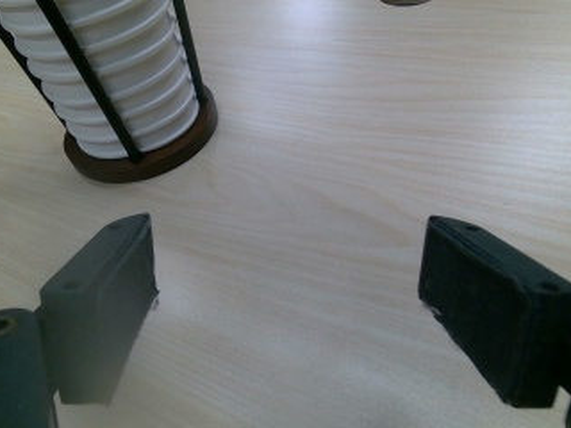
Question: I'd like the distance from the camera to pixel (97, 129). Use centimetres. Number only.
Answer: 21

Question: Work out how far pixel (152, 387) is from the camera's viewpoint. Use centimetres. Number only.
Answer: 15

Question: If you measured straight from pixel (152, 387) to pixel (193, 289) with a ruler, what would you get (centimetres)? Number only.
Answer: 5

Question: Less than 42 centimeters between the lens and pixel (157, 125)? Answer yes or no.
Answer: yes

